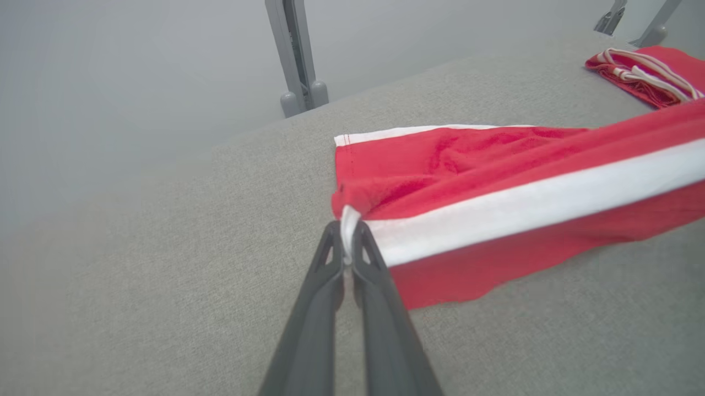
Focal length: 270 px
[INFO] deeper of pixel [168, 349] and pixel [278, 103]: pixel [278, 103]
[INFO] pixel [169, 367] camera depth: 19.6 centimetres
[INFO] pixel [284, 52] camera depth: 54.7 centimetres
